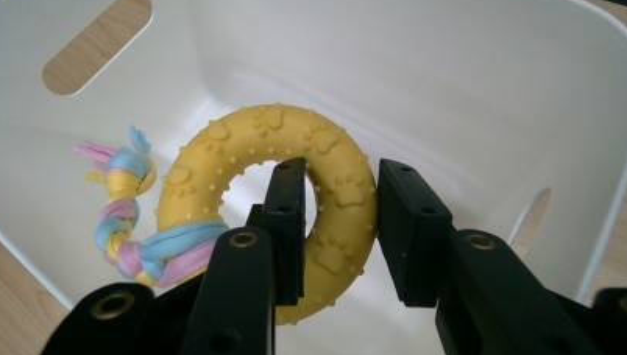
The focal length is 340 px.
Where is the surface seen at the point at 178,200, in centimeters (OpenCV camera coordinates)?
(-3.9, 0.7, 9.8)

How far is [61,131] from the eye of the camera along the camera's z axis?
212 mm

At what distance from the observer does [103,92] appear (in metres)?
0.222

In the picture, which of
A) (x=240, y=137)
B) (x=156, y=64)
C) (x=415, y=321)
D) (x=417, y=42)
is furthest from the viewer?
(x=156, y=64)

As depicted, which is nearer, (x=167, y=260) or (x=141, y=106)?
(x=167, y=260)

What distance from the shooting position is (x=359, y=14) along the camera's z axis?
19.1 cm

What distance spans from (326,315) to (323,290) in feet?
0.483

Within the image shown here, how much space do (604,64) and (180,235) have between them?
0.157 m

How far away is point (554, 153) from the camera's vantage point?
161 millimetres

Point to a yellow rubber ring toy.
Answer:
(217, 145)

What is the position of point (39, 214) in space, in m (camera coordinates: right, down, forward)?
(-0.119, 0.016, 0.146)

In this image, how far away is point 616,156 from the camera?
10.6cm

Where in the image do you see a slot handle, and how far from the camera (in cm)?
[97,39], 33.7 cm

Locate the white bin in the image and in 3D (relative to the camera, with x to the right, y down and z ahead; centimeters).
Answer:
[451, 66], at (7.4, -6.0, 18.1)

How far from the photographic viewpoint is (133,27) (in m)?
0.340

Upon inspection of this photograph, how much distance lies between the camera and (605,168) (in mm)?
108

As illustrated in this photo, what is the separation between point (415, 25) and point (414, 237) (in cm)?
13.9

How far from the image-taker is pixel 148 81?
0.802ft

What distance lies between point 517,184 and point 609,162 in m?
0.096

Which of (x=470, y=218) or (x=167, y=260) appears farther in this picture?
(x=470, y=218)
